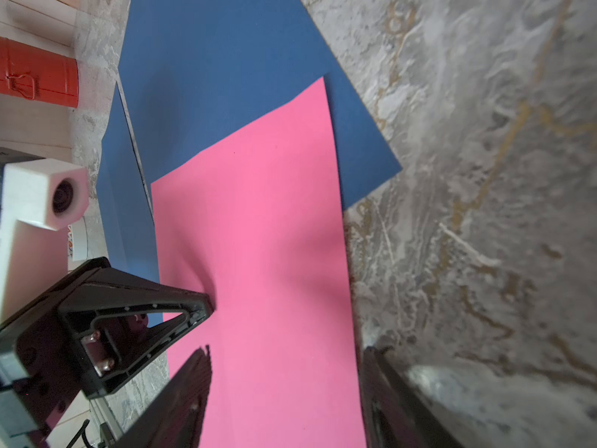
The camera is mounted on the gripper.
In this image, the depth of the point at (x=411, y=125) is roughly 86 mm.
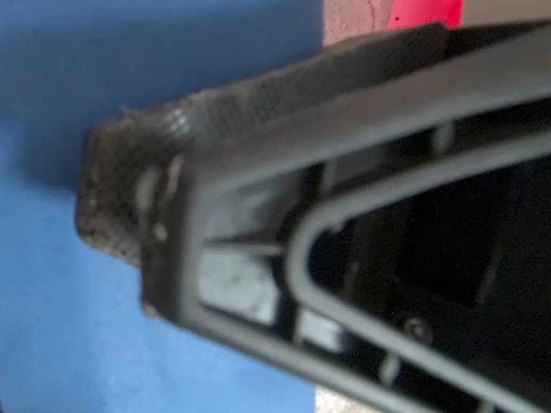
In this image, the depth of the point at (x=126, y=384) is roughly 96 mm.
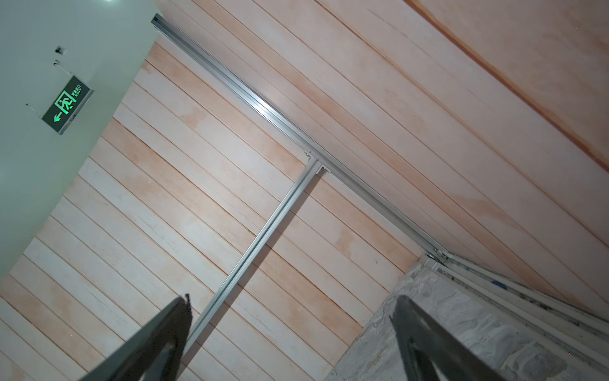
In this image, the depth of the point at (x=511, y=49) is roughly 122 mm.
